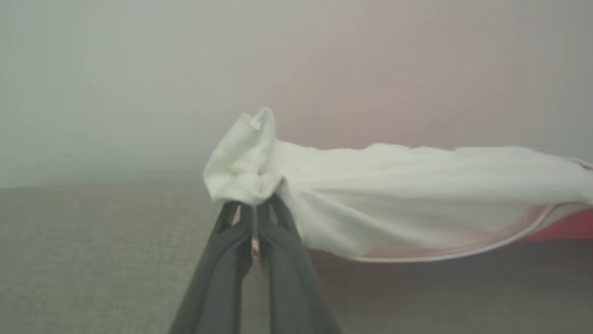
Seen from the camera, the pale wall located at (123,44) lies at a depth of 35.0cm.
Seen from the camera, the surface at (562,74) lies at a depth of 39.9cm.
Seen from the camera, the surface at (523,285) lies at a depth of 25.1cm.
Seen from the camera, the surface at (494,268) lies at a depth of 26.5cm.
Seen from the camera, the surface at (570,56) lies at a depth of 38.7cm.
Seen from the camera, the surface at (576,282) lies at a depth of 26.3cm.
